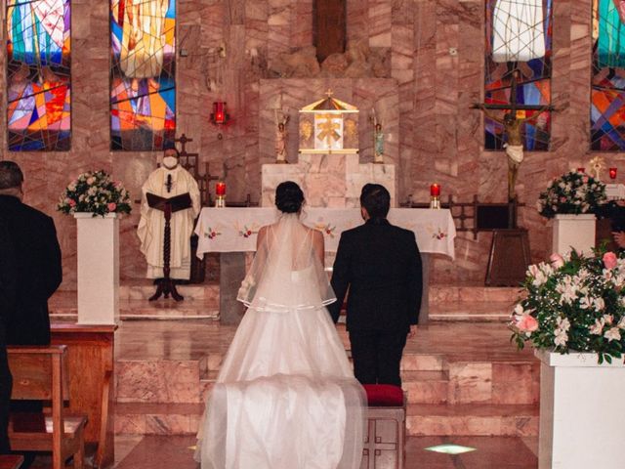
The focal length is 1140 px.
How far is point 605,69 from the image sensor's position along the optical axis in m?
16.4

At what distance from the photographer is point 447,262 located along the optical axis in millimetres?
15992

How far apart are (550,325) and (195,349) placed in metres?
5.34

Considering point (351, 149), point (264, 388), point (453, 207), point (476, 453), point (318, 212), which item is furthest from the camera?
point (453, 207)

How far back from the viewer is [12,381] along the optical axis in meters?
5.69

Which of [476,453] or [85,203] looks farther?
[85,203]

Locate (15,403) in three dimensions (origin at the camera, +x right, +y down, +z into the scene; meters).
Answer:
(-1.76, 1.00, 6.78)

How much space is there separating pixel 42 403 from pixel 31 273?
81cm

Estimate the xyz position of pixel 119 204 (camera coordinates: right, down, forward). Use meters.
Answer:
(-1.95, -0.30, 11.56)

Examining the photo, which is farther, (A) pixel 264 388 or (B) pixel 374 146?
(B) pixel 374 146

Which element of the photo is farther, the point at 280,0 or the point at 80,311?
the point at 280,0

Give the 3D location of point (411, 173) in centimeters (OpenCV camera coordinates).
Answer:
(139, -86, 1606)

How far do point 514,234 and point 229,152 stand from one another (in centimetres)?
423

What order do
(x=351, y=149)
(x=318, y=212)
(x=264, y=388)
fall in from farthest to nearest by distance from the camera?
1. (x=351, y=149)
2. (x=318, y=212)
3. (x=264, y=388)

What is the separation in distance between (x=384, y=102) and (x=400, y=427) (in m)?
9.64

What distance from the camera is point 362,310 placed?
6.77 metres

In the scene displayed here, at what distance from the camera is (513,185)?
1504 centimetres

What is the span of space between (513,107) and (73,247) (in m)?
6.33

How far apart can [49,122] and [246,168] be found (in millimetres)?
2972

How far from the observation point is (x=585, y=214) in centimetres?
1211

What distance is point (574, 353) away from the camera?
5309 millimetres

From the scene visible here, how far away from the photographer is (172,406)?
9.05 metres

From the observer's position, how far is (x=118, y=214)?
11.7m
